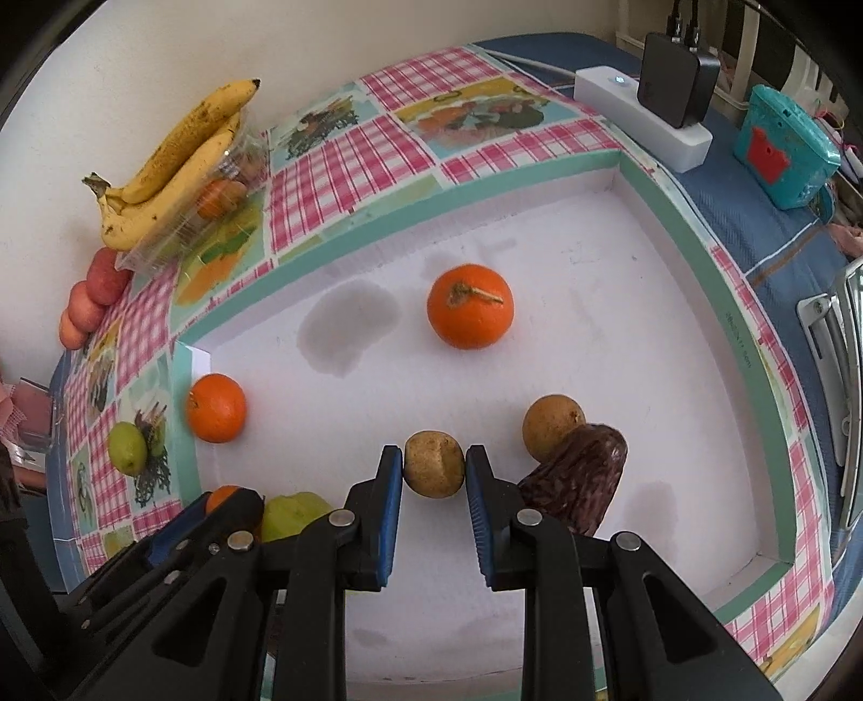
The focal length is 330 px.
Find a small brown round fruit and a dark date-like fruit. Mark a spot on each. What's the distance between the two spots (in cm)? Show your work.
Small brown round fruit: at (433, 471), depth ≈ 11.0 cm
Dark date-like fruit: at (577, 485), depth ≈ 9.0 cm
Gap across the image ≈ 4.4 cm
Depth gap = 11.0 - 9.0 = 2.0 cm
Distance = sqrt(gap across the image^2 + depth gap^2) = sqrt(4.4^2 + 2.0^2) = 4.8 cm
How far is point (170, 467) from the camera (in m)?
0.187
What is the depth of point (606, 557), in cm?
6.3
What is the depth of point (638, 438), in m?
0.121
